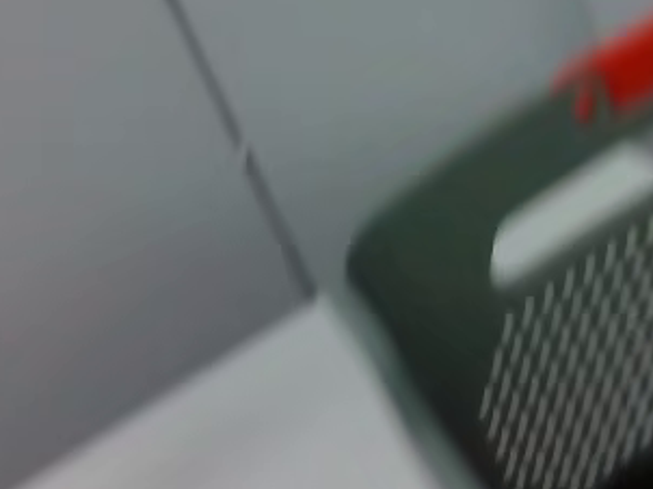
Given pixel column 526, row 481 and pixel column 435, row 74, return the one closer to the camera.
Pixel column 526, row 481.

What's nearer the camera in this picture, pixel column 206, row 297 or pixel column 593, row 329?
Pixel column 593, row 329.

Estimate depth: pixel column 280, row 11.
836mm.

